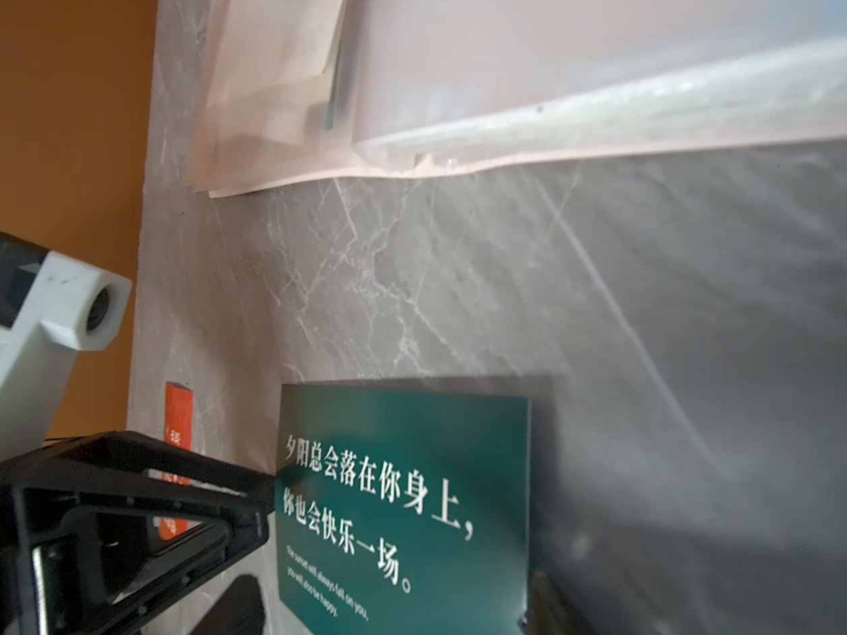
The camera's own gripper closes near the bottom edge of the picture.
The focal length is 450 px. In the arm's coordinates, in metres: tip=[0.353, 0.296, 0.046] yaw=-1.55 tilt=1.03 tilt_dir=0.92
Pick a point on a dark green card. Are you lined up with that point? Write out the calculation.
Dark green card: at (401, 500)
Going straight down, the gripper lands at: (487, 567)
Error right in the image ≈ -0.034 m
Error up in the image ≈ 0.009 m
Image right, in the arm's axes = (cos(yaw), sin(yaw)) = (cos(-1.55), sin(-1.55)) = (0.021, -1.000)
Image up, in the arm's axes = (-sin(yaw), cos(yaw)) = (1.000, 0.021)
Move = error right * image right + error up * image up = -0.034 * (0.021, -1.000) + 0.009 * (1.000, 0.021) = (0.008, 0.034) m
Target = tip + move = (0.353, 0.296) + (0.008, 0.034) = (0.361, 0.330) m
Distance to move = sqrt(0.008^2 + 0.034^2) = 0.035 m
Lined up (within 0.02 m)? 0.035 >= 0.02, so no
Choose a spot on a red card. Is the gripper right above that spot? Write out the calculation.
Red card: at (177, 420)
Going straight down, the gripper lands at: (487, 567)
Error right in the image ≈ -0.323 m
Error up in the image ≈ 0.017 m
Image right, in the arm's axes = (cos(yaw), sin(yaw)) = (cos(-1.55), sin(-1.55)) = (0.021, -1.000)
Image up, in the arm's axes = (-sin(yaw), cos(yaw)) = (1.000, 0.021)
Move = error right * image right + error up * image up = -0.323 * (0.021, -1.000) + 0.017 * (1.000, 0.021) = (0.010, 0.323) m
Target = tip + move = (0.353, 0.296) + (0.010, 0.323) = (0.363, 0.619) m
Distance to move = sqrt(0.010^2 + 0.323^2) = 0.323 m
Lined up (within 0.02 m)? 0.323 >= 0.02, so no
